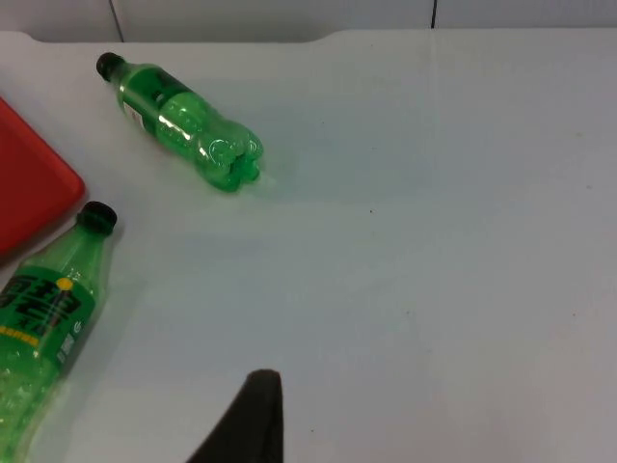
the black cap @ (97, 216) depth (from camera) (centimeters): 49
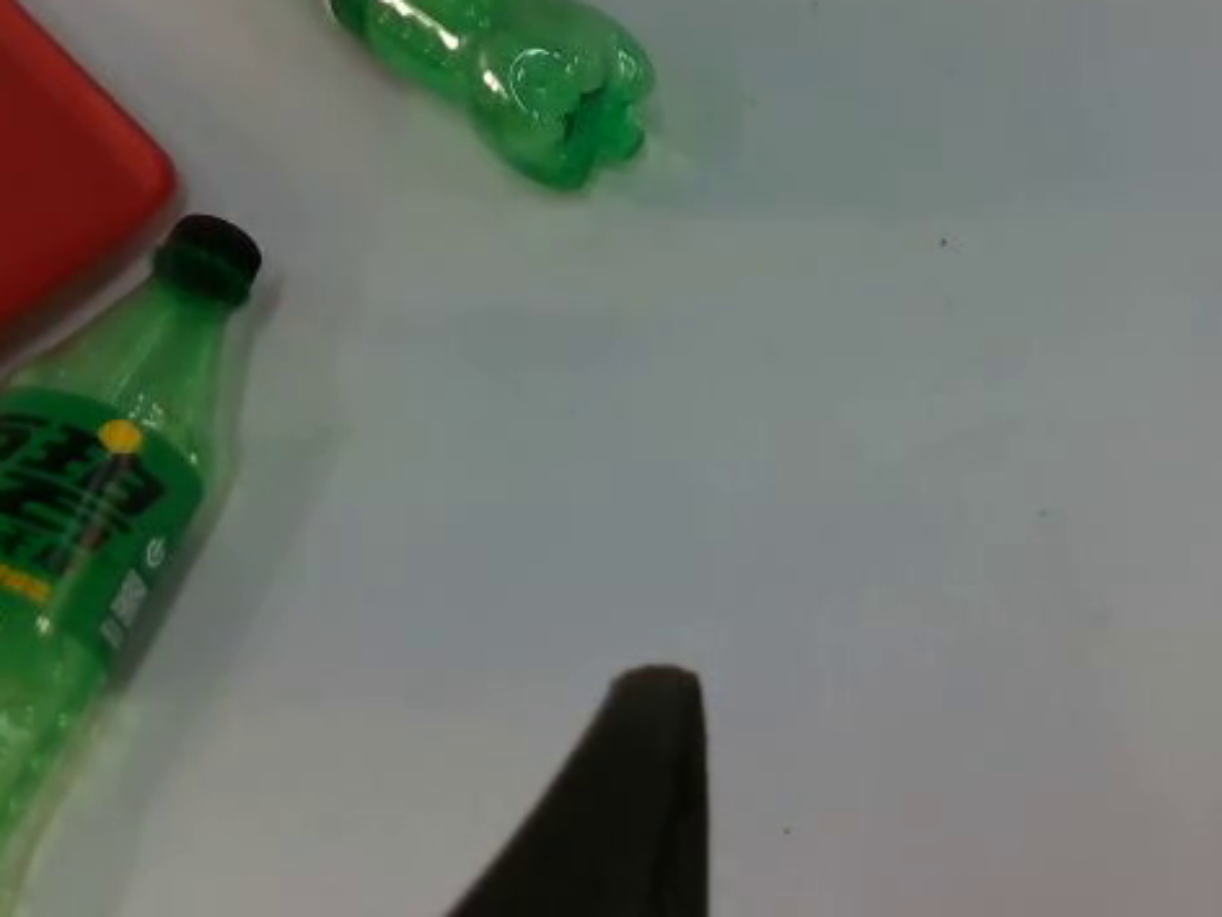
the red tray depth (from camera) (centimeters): 57
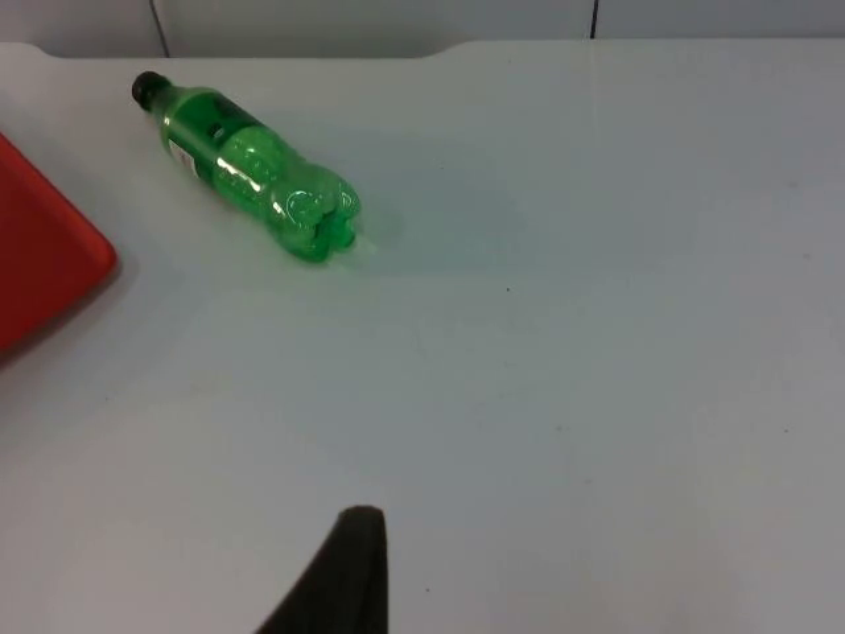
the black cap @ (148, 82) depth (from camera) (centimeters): 64
